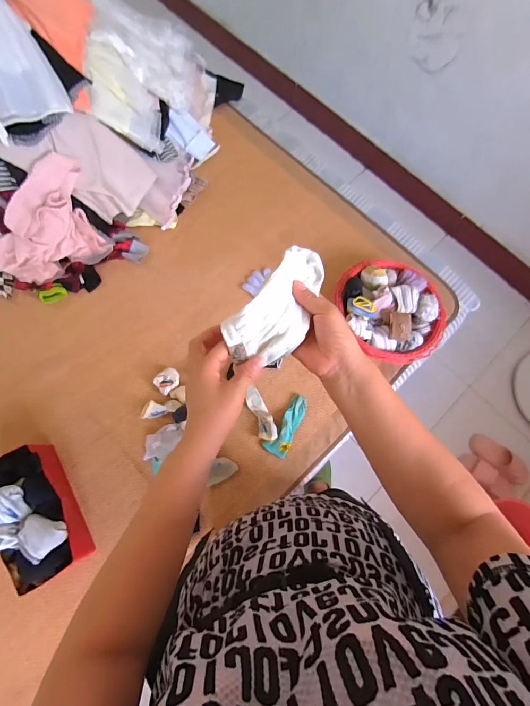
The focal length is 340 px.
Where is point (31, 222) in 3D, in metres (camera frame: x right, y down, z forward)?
(-0.606, -0.339, 0.880)

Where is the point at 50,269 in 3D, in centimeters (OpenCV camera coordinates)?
(-57.8, -22.4, 91.7)

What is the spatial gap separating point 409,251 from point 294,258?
74.3cm

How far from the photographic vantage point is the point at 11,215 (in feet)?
2.875

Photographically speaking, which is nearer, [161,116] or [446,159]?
[161,116]

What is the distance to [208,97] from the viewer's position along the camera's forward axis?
1.093 meters

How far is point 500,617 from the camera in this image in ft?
0.787

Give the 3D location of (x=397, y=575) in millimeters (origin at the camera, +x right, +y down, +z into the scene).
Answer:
(142, 239, 365)

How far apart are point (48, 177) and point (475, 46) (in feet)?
4.223

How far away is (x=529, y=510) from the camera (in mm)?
1064

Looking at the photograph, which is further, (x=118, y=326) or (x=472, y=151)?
(x=472, y=151)

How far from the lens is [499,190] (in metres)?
1.302

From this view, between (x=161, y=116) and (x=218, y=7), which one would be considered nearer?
(x=161, y=116)

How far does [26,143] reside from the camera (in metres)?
0.799

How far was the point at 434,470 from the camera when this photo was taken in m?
0.339

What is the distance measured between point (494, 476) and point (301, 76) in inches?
73.53

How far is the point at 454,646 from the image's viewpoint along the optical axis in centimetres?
19.4

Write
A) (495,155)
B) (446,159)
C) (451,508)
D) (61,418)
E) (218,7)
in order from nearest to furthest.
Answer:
(451,508) → (61,418) → (495,155) → (446,159) → (218,7)

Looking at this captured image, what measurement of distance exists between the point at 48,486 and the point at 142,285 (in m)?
0.550

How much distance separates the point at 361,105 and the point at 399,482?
165.3 centimetres

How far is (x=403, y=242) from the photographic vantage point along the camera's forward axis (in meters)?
1.018

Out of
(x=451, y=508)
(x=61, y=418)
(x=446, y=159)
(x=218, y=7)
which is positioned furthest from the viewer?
(x=218, y=7)

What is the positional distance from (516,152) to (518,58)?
0.282 meters
